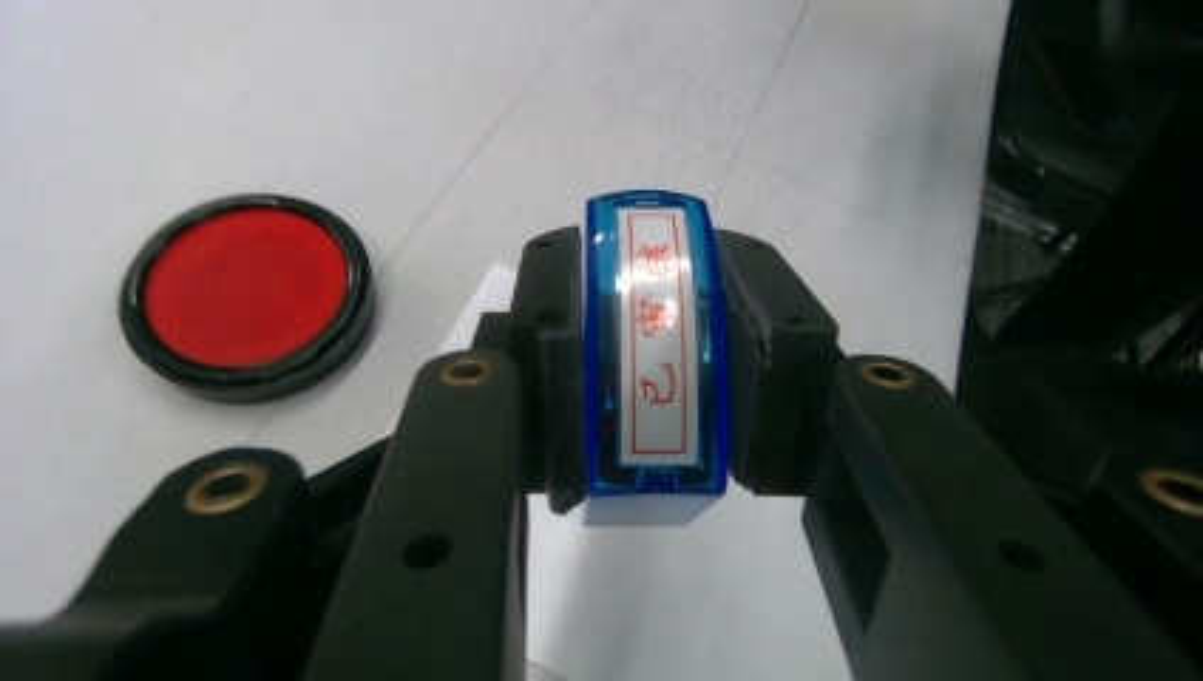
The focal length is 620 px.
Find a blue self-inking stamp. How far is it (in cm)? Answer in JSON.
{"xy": [656, 421], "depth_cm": 8.5}
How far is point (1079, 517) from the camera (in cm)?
6.6
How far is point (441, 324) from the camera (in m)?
0.200
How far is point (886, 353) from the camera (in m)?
0.225
